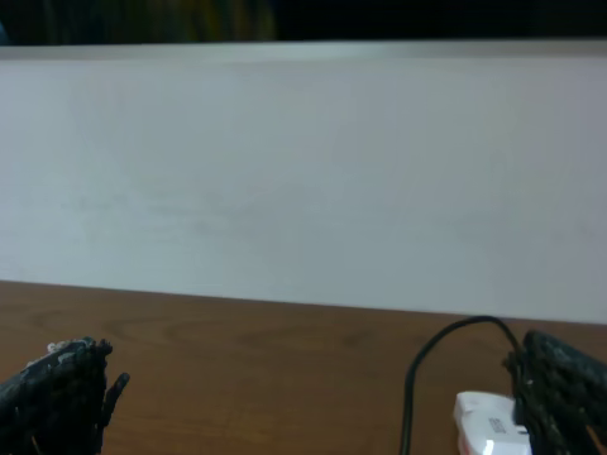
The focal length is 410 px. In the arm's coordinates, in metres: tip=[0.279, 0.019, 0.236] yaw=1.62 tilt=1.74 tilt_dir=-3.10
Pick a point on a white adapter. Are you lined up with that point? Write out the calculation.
White adapter: pixel (490, 435)
Spot straight below the gripper: below the image
Error right in the image ≈ 0.144 m
Error up in the image ≈ 0.179 m
Image right, in the arm's axes = (cos(yaw), sin(yaw)) = (cos(1.62), sin(1.62)) = (-0.049, 0.999)
Image up, in the arm's axes = (-sin(yaw), cos(yaw)) = (-0.999, -0.049)
Move = error right × image right + error up × image up = 0.144 × (-0.049, 0.999) + 0.179 × (-0.999, -0.049) = (-0.186, 0.135) m
New position = tip + move = (0.279, 0.019) + (-0.186, 0.135) = (0.093, 0.154) m
Length of the move = √((-0.186)² + 0.135²) = 0.230 m
Lined up (within 0.02 m)? 0.230 ≥ 0.02, so no
